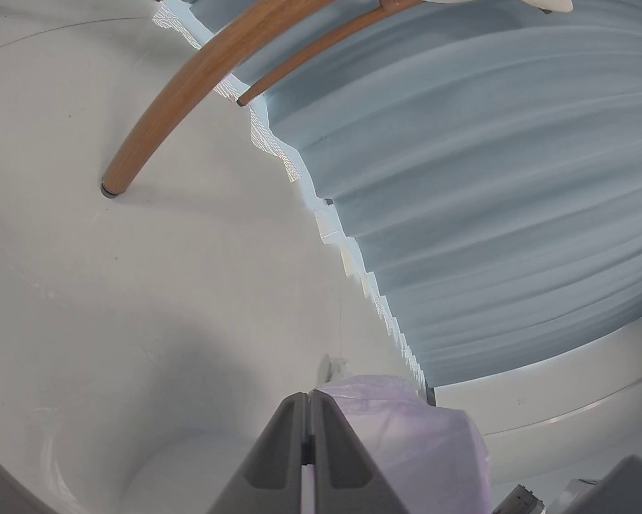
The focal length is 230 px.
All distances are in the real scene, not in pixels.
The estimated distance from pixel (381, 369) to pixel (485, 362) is 151.8cm.
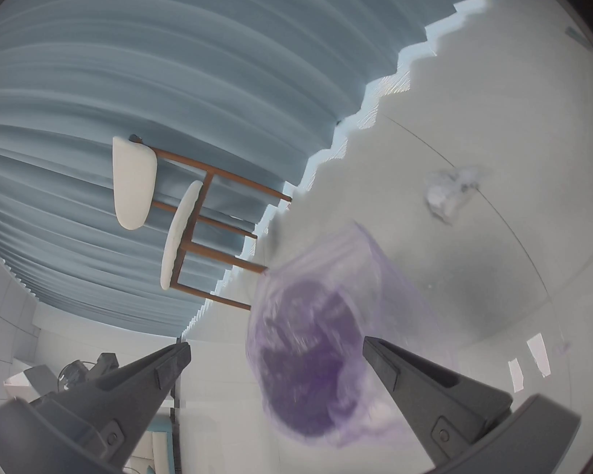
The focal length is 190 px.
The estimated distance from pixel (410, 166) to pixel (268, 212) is 73.9cm.
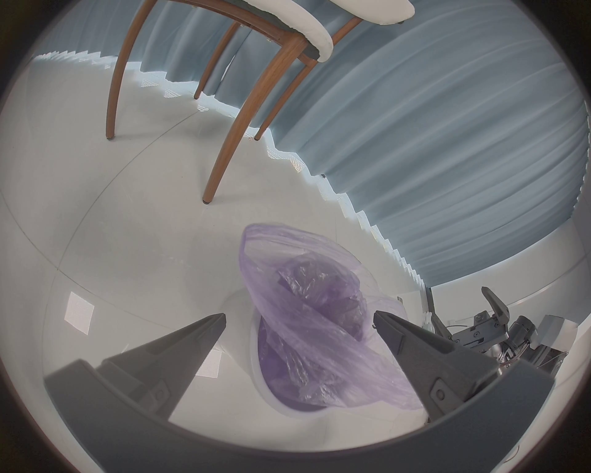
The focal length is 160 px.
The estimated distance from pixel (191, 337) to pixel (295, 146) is 79.2cm.
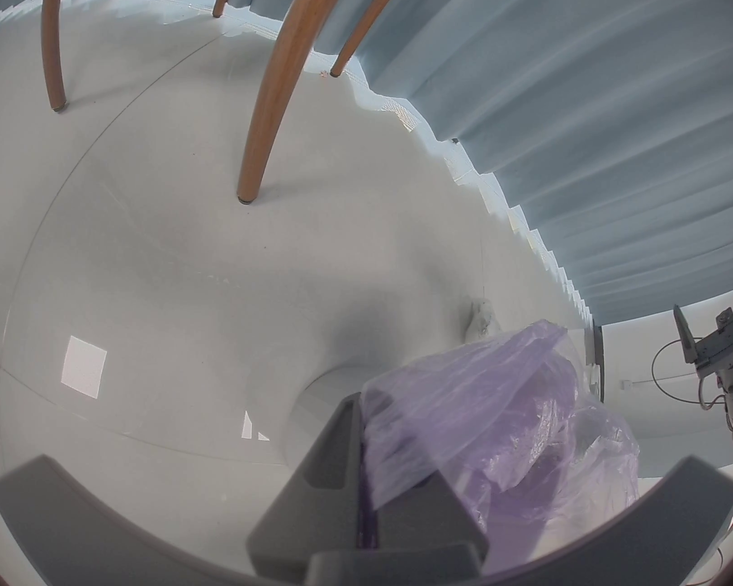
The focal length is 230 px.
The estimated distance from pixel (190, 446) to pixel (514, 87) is 84.2cm.
